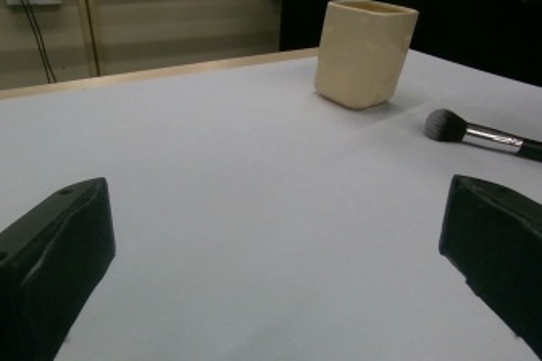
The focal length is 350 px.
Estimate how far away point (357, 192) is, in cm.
28.0
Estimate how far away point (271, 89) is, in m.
0.454
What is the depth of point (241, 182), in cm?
28.0
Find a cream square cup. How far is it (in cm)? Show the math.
Pixel: (365, 52)
Edge pixels: (320, 46), (404, 63)
Apparent size = √((404 - 320)² + (63 - 46)²) = 86 px
Physical size ≈ 9.7 cm
Depth = focal length × physical size / apparent size = 350 × 9.7 / 86 = 39.5 cm
